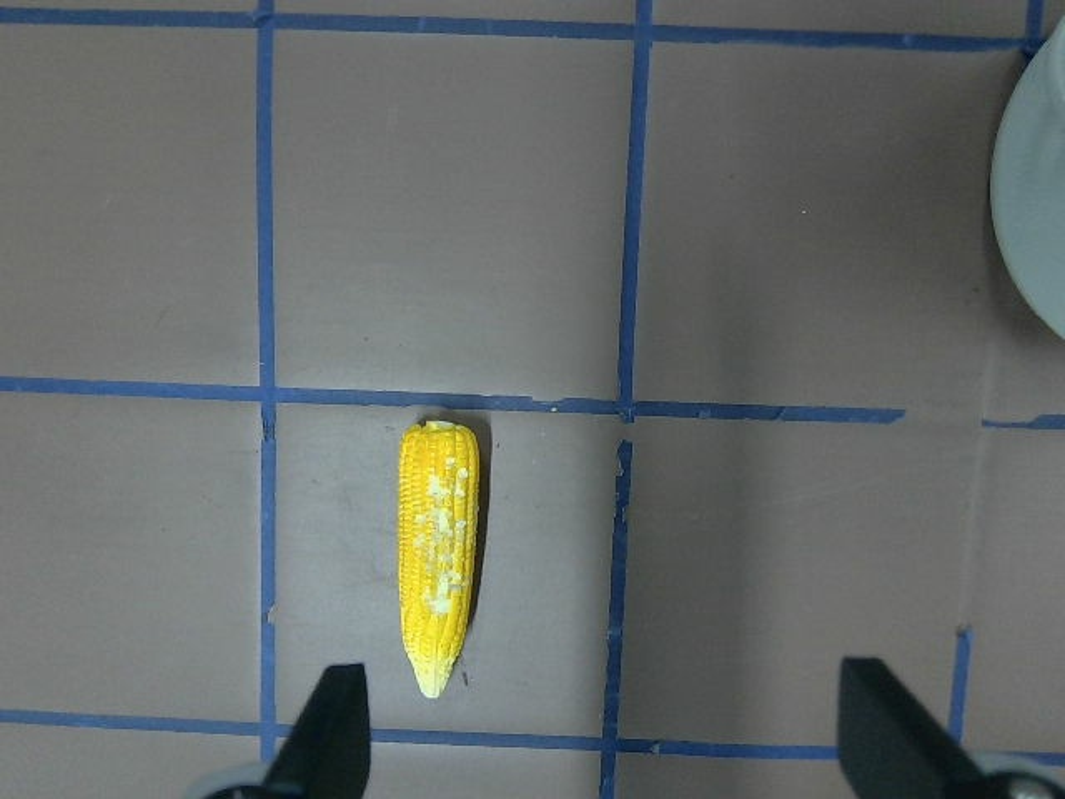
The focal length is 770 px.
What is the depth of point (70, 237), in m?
0.51
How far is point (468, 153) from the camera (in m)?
0.49
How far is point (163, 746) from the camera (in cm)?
54.7
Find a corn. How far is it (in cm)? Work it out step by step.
Pixel: (438, 453)
Endpoints: (431, 696), (440, 422)
Size in pixels = √((440 − 431)² + (696 − 422)²) = 274 px
Actual size ≈ 18.2 cm
Distance from the camera = focal length × actual size / size in pixels = 770 × 18.2 / 274 = 51.1 cm
